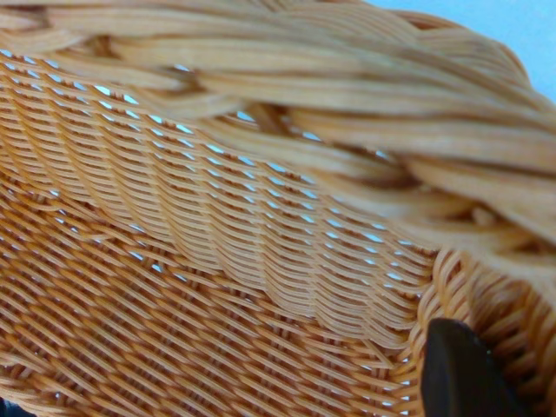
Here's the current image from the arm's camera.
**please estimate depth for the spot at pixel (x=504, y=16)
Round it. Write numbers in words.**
Nine inches.

